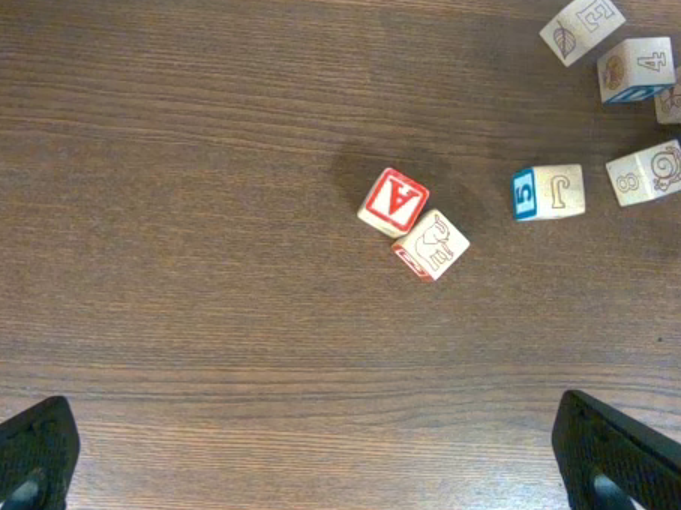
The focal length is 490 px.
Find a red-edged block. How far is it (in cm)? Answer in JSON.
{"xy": [393, 204], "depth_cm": 28.6}
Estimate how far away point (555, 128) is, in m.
0.328
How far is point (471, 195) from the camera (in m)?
0.321
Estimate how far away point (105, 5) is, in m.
0.317
